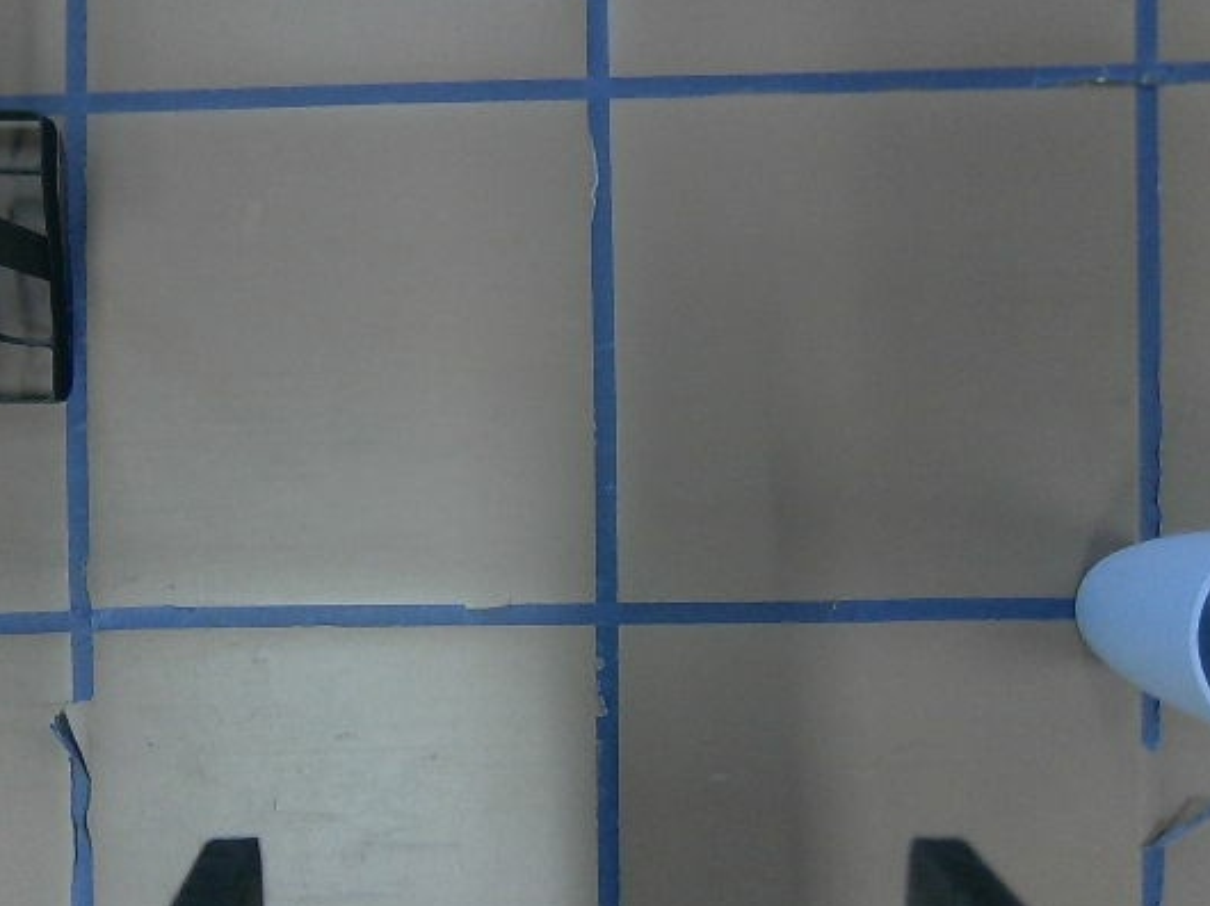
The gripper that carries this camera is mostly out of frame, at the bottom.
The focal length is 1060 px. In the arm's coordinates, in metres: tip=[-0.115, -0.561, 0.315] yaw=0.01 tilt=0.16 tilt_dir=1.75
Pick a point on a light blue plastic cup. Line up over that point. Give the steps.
Light blue plastic cup: at (1144, 601)
Spot straight below the gripper: (549, 647)
Error right in the picture ≈ 0.226 m
Error up in the picture ≈ 0.021 m
Picture right, in the arm's axes = (cos(yaw), sin(yaw)) = (cos(0.01), sin(0.01)) = (1.000, 0.010)
Picture up, in the arm's axes = (-sin(yaw), cos(yaw)) = (-0.010, 1.000)
Move = error right * picture right + error up * picture up = 0.226 * (1.000, 0.010) + 0.021 * (-0.010, 1.000) = (0.226, 0.023) m
New position = tip + move = (-0.115, -0.561) + (0.226, 0.023) = (0.111, -0.538) m
Distance to move = sqrt(0.226^2 + 0.023^2) = 0.227 m
Lined up before the move (within 0.02 m)? 0.227 >= 0.02, so no
